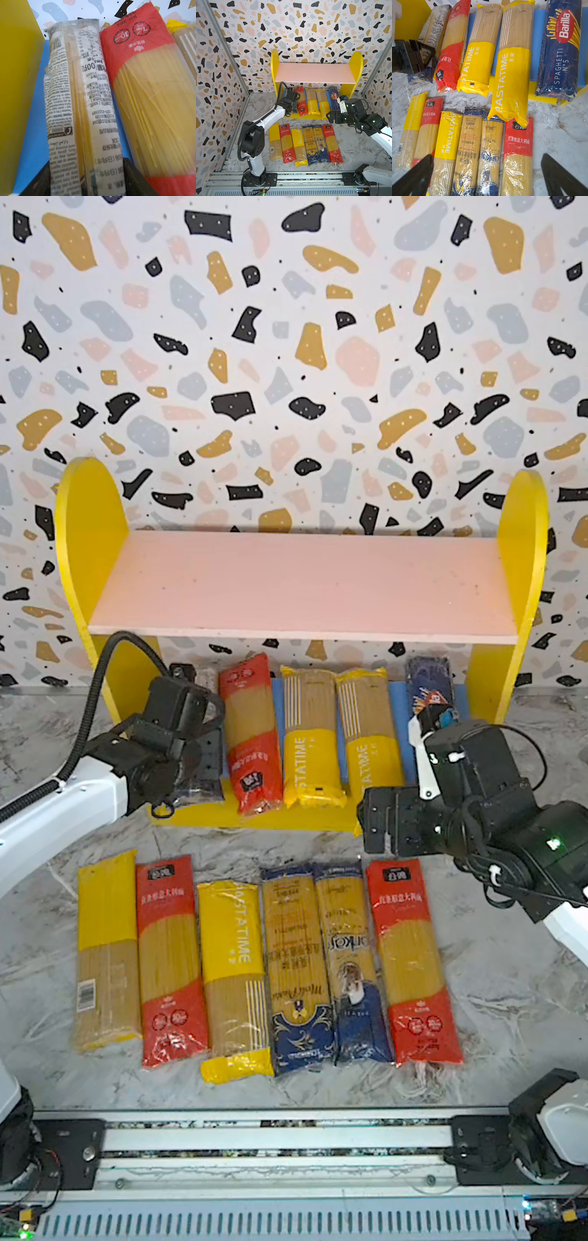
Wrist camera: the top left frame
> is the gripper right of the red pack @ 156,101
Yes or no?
No.
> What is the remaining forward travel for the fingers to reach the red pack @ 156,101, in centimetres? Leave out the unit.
2.9
